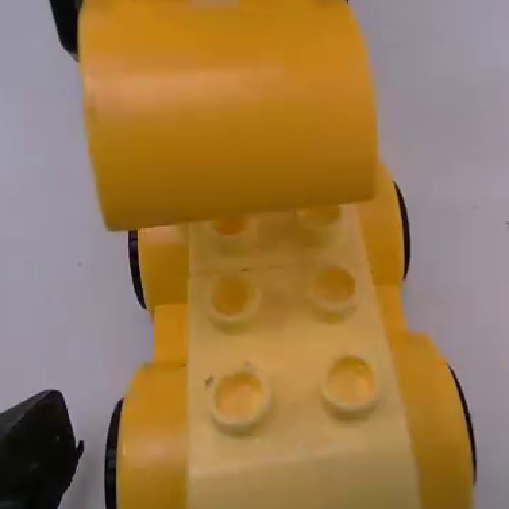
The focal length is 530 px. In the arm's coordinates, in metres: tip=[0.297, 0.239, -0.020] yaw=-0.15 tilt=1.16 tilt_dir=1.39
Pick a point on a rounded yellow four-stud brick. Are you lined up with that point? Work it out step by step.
Rounded yellow four-stud brick: pixel (226, 96)
Where the gripper would land if lowered vertically: (332, 417)
Error right in the image ~ -0.016 m
Error up in the image ~ 0.014 m
Image right, in the arm's axes = (cos(yaw), sin(yaw)) = (cos(-0.15), sin(-0.15)) = (0.989, -0.149)
Image up, in the arm's axes = (-sin(yaw), cos(yaw)) = (0.149, 0.989)
Move = error right * image right + error up * image up = -0.016 * (0.989, -0.149) + 0.014 * (0.149, 0.989) = (-0.014, 0.016) m
Target = tip + move = (0.297, 0.239) + (-0.014, 0.016) = (0.283, 0.255) m
Distance to move = sqrt((-0.014)**2 + 0.016**2) = 0.021 m
Lined up (within 0.02 m)? 0.021 >= 0.02, so no
